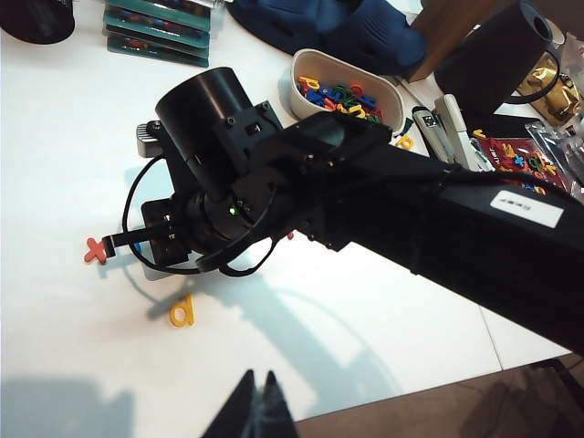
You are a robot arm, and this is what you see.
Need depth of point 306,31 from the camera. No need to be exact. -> 63 cm
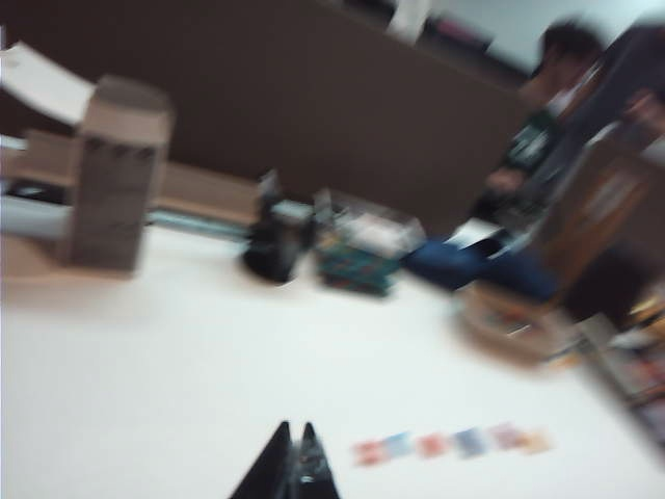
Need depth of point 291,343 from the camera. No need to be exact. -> 56 cm
